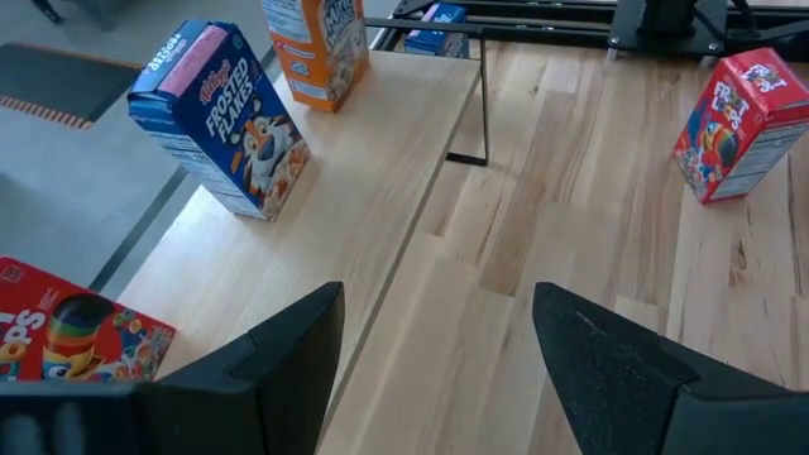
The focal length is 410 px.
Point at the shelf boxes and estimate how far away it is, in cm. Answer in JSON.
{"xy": [240, 120], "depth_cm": 26.4}
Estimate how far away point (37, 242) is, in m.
1.799
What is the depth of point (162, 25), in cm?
257.5
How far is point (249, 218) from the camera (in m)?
0.324
